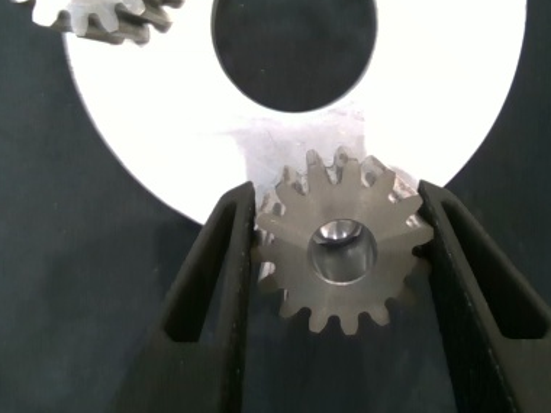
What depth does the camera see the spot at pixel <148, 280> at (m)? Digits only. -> 0.172
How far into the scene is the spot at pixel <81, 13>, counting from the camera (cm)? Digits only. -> 11.4
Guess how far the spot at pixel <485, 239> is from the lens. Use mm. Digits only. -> 94
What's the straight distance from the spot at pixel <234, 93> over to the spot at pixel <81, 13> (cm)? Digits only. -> 4.6
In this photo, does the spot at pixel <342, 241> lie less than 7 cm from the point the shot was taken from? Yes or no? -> no
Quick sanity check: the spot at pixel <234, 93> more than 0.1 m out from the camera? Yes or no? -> yes
